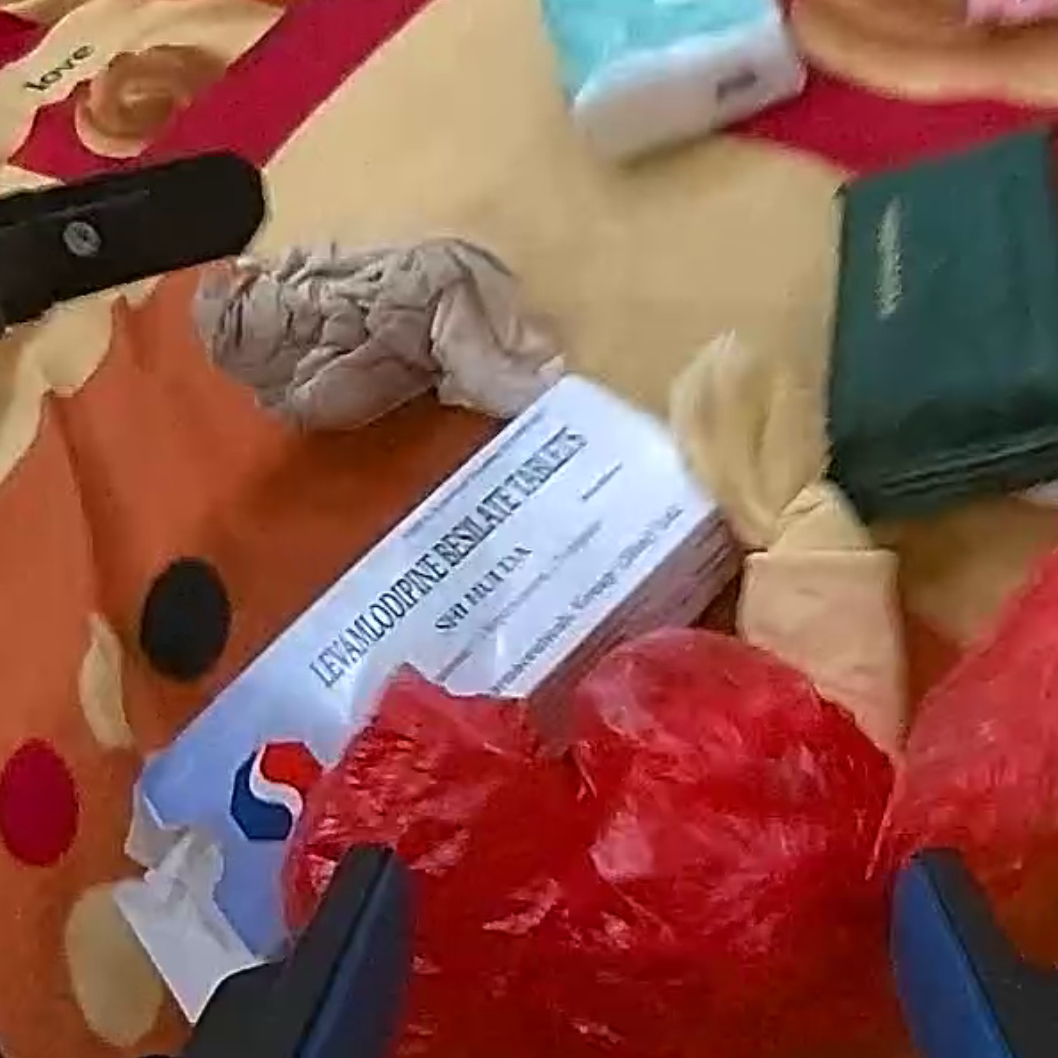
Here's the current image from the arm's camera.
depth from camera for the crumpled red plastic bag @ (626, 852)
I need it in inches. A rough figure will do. 5
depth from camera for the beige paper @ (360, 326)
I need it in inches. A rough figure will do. 8
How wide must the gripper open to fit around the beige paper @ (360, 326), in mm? 36
